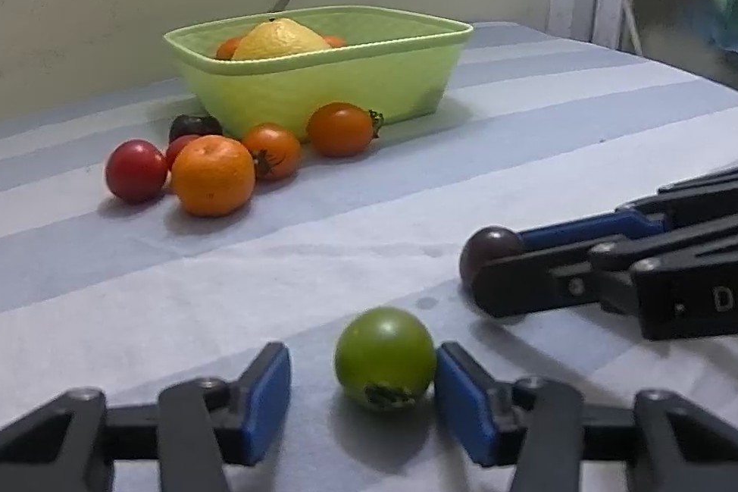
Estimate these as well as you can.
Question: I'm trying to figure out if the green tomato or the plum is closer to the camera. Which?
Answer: The closer one is the green tomato.

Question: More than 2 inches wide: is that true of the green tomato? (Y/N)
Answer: N

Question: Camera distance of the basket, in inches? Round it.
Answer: Estimated at 12 inches.

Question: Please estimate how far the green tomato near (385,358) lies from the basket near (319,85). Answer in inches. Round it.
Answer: Just about 8 inches.

